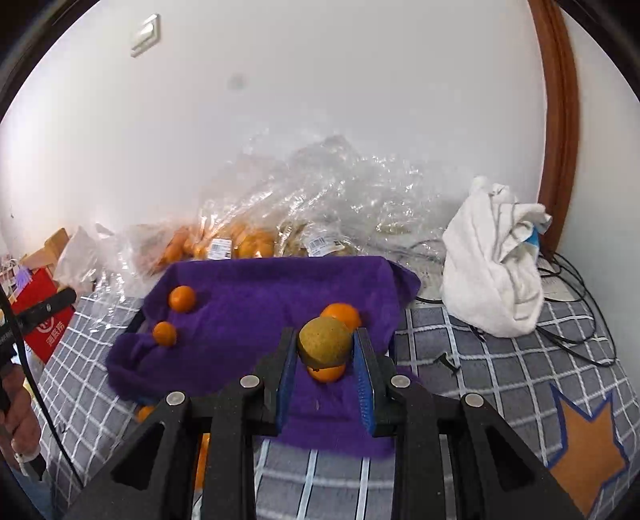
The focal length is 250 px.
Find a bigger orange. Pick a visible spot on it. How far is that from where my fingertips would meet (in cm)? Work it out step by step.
Where the fingertips would meet: at (326, 339), depth ≈ 12.9 cm
Bigger orange: at (345, 313), depth ≈ 22.9 cm
Forward = object depth - fingertip depth = 22.9 - 12.9 = 10.0 cm
Right of the fingertips ≈ 1.8 cm
Down from the fingertips ≈ 0.2 cm
Total distance = √(forward² + right² + down²) = √(10.0² + 1.8² + 0.2²) = 10.2 cm
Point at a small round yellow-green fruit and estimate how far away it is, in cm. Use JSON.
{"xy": [325, 338], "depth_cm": 10.6}
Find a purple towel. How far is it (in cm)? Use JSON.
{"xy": [247, 300], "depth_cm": 31.4}
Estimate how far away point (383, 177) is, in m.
0.34
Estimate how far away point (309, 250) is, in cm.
34.5
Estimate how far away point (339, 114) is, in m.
0.34
